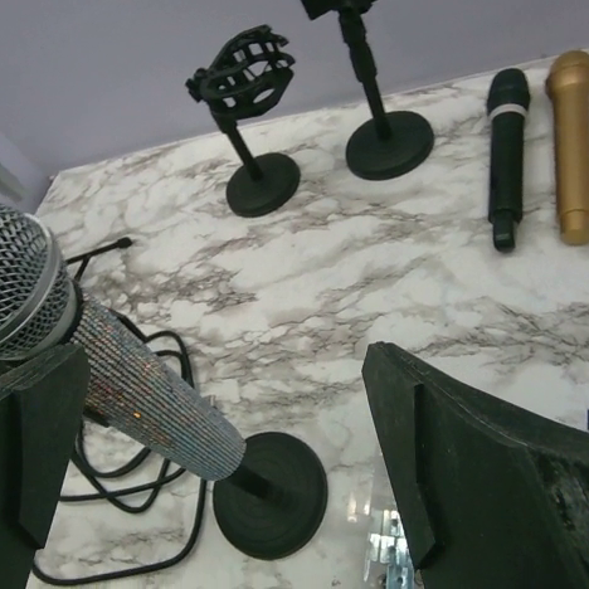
Say whether the arm needs to shift left or right to align with the round-based stand seen at (264,529). Tell me briefly. -> From what I can see, right.
fingertips to the round-based stand seen at (264,529), forward component along the approach axis only (inches)? Answer in a sentence. -> It's 1.4 inches.
